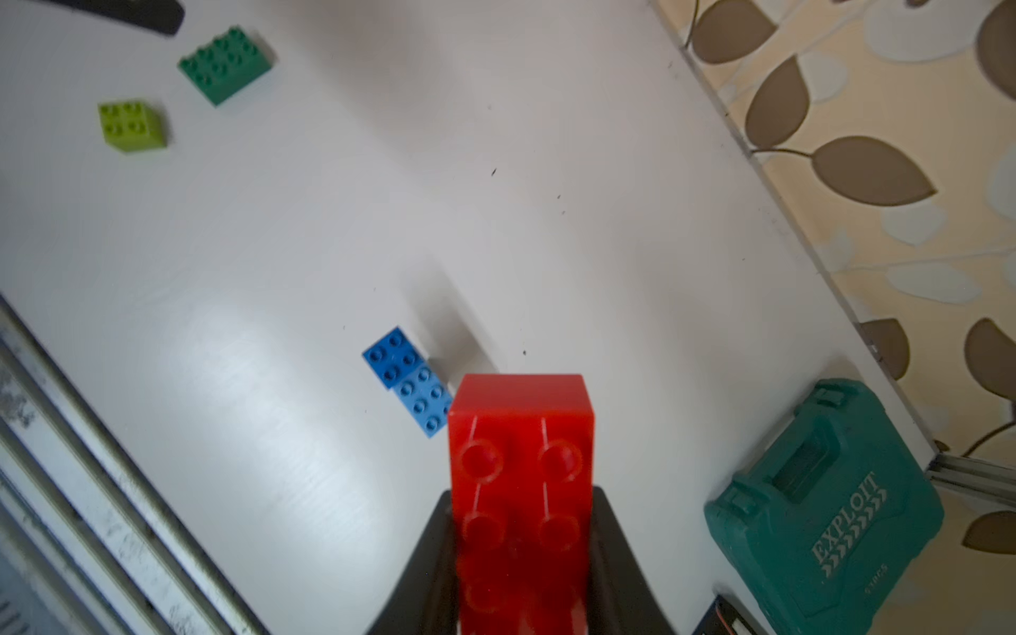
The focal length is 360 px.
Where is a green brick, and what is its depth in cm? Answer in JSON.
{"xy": [227, 62], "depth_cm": 33.2}
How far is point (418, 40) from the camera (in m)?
0.405
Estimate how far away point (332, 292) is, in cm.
35.6
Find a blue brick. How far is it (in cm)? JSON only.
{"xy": [421, 391], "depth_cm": 29.8}
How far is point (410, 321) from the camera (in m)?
0.369
